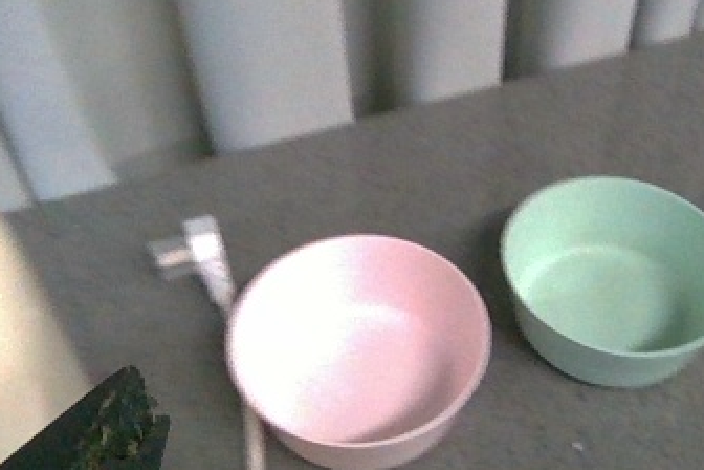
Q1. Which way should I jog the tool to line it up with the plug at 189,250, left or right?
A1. Going by the photo, left.

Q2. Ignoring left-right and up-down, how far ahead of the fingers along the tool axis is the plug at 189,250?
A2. 30.8 cm ahead.

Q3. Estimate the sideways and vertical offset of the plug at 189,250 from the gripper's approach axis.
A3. It's 13.1 cm left and 18.3 cm down in the gripper's frame.

